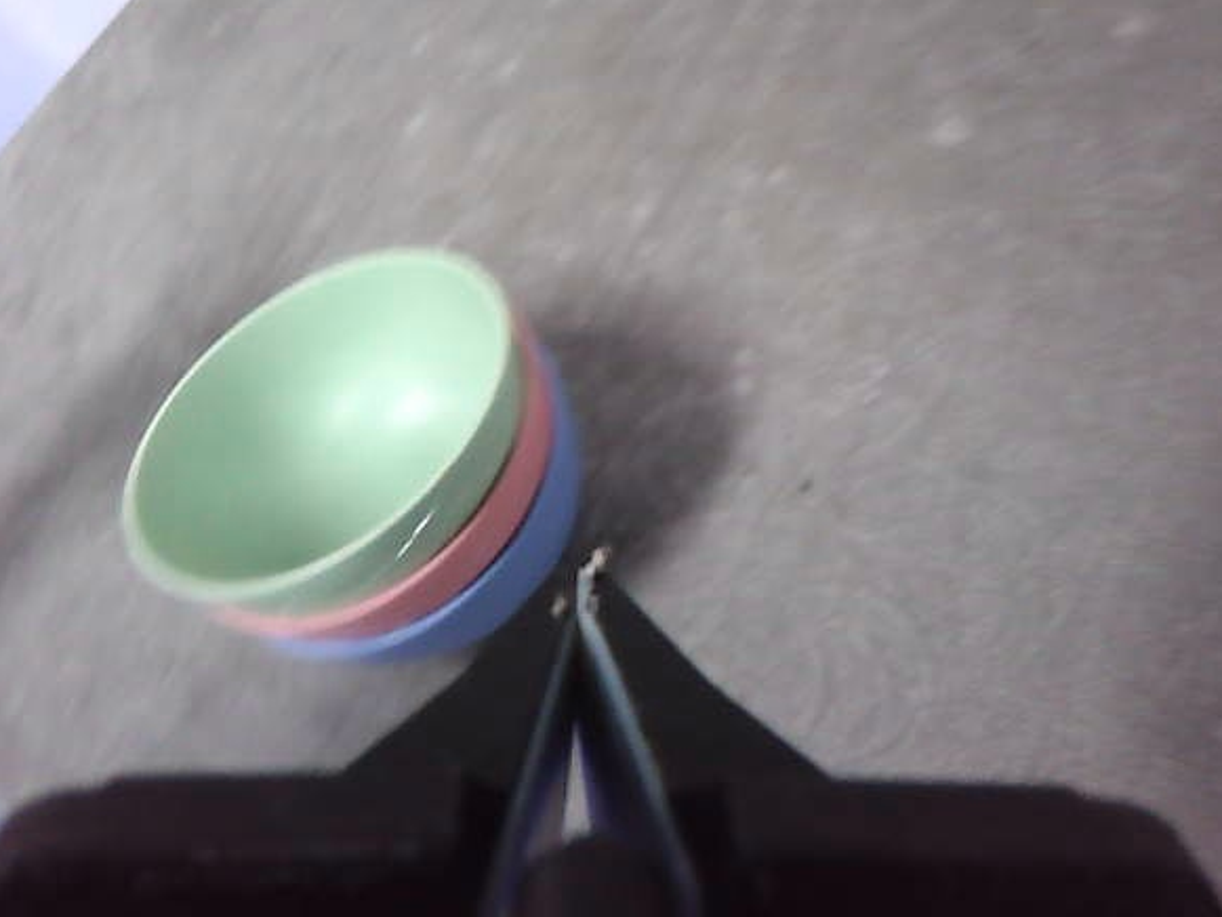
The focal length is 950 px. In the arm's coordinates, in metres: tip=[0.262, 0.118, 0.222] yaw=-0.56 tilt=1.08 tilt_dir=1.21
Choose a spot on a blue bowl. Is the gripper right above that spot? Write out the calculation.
Blue bowl: at (526, 560)
Where the gripper would land: (808, 902)
Gap right in the image ~ -0.071 m
Gap up in the image ~ 0.097 m
Image right, in the arm's axes = (cos(yaw), sin(yaw)) = (cos(-0.56), sin(-0.56)) = (0.847, -0.531)
Image up, in the arm's axes = (-sin(yaw), cos(yaw)) = (0.531, 0.847)
Move = gap right * image right + gap up * image up = -0.071 * (0.847, -0.531) + 0.097 * (0.531, 0.847) = (-0.009, 0.120) m
Goal = tip + move = (0.262, 0.118) + (-0.009, 0.120) = (0.253, 0.238) m
Length of the move = sqrt((-0.009)**2 + 0.120**2) = 0.120 m
Lined up (within 0.02 m)? 0.120 >= 0.02, so no
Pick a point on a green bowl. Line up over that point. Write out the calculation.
Green bowl: at (324, 449)
Where the gripper would land: (808, 902)
Gap right in the image ~ -0.171 m
Gap up in the image ~ 0.173 m
Image right, in the arm's axes = (cos(yaw), sin(yaw)) = (cos(-0.56), sin(-0.56)) = (0.847, -0.531)
Image up, in the arm's axes = (-sin(yaw), cos(yaw)) = (0.531, 0.847)
Move = gap right * image right + gap up * image up = -0.171 * (0.847, -0.531) + 0.173 * (0.531, 0.847) = (-0.053, 0.237) m
Goal = tip + move = (0.262, 0.118) + (-0.053, 0.237) = (0.209, 0.355) m
Length of the move = sqrt((-0.053)**2 + 0.237**2) = 0.243 m
Already lined up (within 0.02 m)? 0.243 >= 0.02, so no
